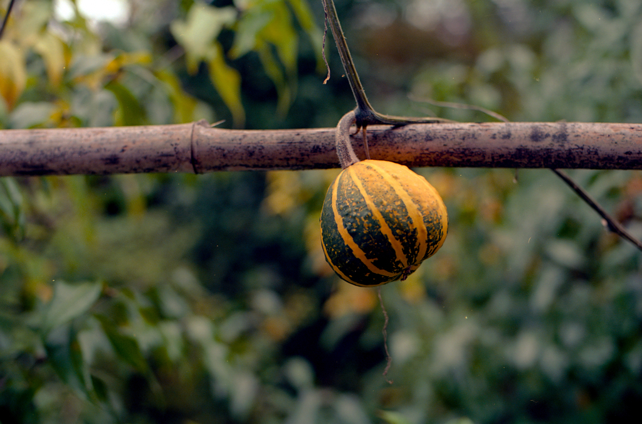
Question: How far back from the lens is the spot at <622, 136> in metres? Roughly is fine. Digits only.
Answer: 0.27

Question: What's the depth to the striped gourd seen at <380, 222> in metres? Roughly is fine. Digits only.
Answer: 0.26

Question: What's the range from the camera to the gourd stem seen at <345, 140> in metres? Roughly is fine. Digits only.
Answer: 0.28

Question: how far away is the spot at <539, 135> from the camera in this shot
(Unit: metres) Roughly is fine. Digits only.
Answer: 0.27

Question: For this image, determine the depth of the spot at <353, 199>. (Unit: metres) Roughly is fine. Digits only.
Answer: 0.27

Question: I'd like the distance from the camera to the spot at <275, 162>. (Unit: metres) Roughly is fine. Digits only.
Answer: 0.29

